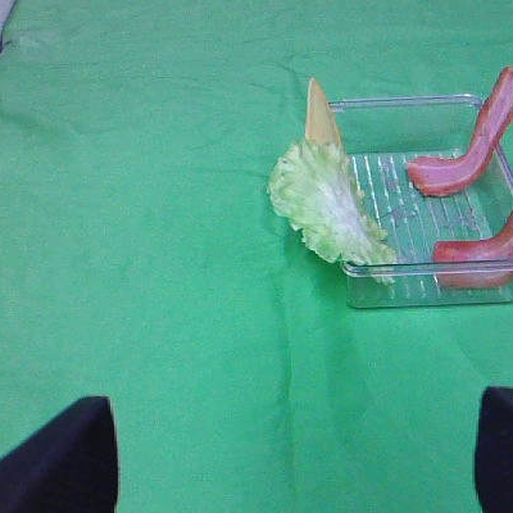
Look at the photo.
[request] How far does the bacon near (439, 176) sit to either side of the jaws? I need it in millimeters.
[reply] Maybe 129mm right.
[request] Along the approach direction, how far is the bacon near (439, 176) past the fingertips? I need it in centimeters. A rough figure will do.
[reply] The bacon near (439, 176) is 42cm ahead.
